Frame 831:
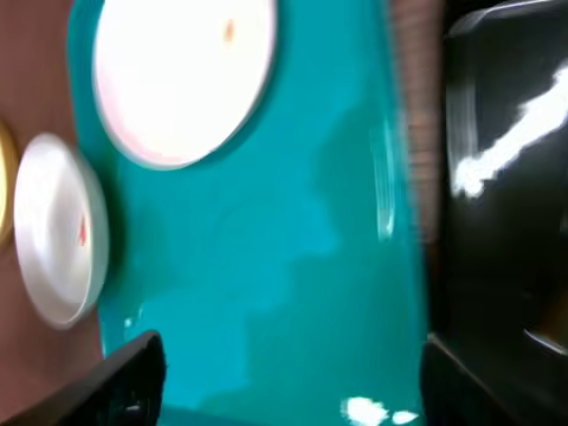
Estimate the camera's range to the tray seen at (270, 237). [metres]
0.289

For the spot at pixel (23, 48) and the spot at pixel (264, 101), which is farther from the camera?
spot at pixel (23, 48)

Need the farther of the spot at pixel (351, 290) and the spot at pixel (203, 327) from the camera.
spot at pixel (203, 327)

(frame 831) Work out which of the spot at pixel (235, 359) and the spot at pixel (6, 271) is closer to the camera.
spot at pixel (235, 359)

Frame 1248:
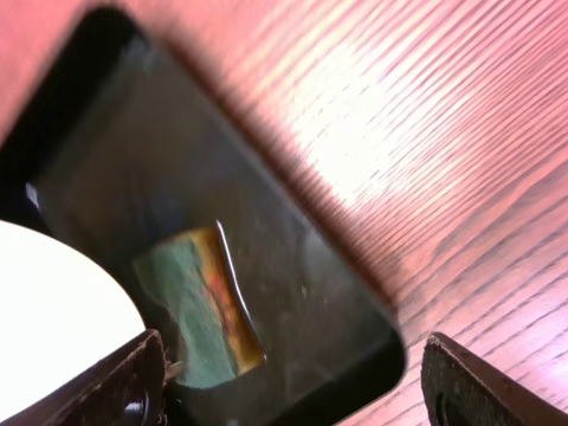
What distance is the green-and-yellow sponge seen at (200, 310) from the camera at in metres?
0.237

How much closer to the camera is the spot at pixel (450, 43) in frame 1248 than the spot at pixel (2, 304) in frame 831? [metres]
0.306

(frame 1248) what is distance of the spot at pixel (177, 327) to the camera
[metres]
0.245

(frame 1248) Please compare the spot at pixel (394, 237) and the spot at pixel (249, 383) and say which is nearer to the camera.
spot at pixel (394, 237)

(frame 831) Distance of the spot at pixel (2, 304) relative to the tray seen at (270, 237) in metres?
0.429

